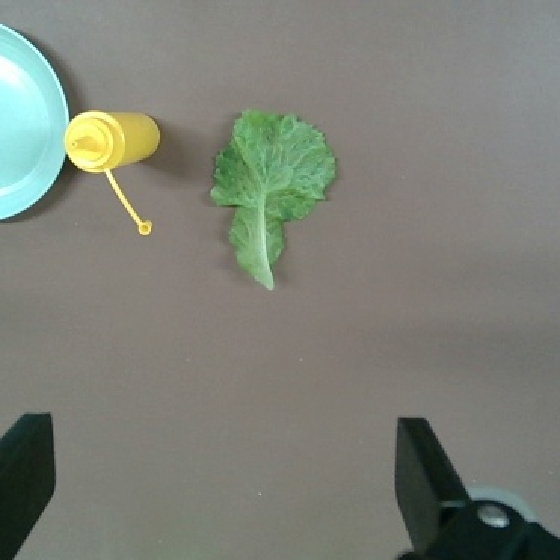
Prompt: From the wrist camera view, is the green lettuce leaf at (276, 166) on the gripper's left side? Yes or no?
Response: No

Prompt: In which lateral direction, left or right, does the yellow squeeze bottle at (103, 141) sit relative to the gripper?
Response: Left, that's it.

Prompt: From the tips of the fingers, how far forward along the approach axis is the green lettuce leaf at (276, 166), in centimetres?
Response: The green lettuce leaf at (276, 166): 42.0 cm.

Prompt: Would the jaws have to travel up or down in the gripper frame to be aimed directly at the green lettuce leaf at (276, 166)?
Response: Go up.

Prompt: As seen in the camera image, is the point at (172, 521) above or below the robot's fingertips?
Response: In the camera image, the point at (172, 521) is below the robot's fingertips.

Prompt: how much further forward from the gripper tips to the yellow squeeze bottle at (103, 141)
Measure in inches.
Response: About 11.3 in along the axis.

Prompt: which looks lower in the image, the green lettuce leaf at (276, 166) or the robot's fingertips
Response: The robot's fingertips are lower in the image.

